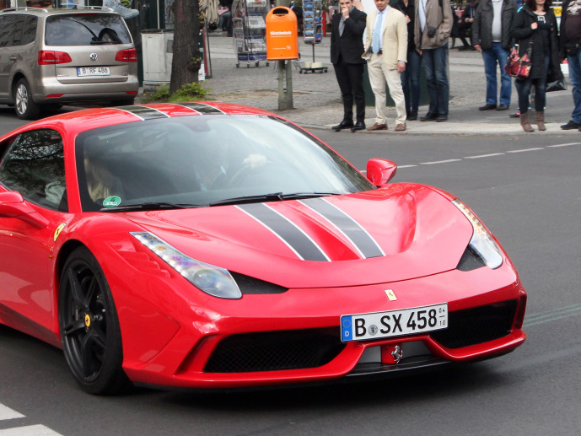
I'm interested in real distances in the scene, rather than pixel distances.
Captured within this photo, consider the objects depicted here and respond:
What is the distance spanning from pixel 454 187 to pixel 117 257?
7.14 meters

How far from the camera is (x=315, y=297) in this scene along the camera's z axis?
5.34 m

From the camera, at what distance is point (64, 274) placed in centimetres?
600

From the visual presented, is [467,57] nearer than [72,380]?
No

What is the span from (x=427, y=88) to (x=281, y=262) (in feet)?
46.7

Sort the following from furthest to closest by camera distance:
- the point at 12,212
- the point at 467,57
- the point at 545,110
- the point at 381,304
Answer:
the point at 467,57
the point at 545,110
the point at 12,212
the point at 381,304

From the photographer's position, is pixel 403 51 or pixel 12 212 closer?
pixel 12 212

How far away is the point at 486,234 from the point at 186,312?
5.30 ft

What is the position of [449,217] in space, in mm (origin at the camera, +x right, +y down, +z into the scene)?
(735, -4, 6192)

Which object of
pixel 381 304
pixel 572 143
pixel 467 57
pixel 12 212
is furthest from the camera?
pixel 467 57

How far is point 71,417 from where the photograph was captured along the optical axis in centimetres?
554

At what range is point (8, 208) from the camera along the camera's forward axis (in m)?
6.34

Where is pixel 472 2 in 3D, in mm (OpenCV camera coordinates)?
(4468, -5309, 32800)

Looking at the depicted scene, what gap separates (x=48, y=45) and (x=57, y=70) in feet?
1.41

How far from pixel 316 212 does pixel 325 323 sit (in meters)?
0.81

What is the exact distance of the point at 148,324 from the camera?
214 inches

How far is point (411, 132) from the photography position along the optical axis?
58.0ft

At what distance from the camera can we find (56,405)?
5.76 meters

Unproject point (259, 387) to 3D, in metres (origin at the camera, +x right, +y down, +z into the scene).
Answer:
(-0.13, 0.69, 5.36)

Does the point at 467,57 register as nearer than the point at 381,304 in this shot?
No

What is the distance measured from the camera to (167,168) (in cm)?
634

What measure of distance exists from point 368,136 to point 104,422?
40.8 ft

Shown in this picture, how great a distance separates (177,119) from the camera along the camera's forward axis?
6678 mm
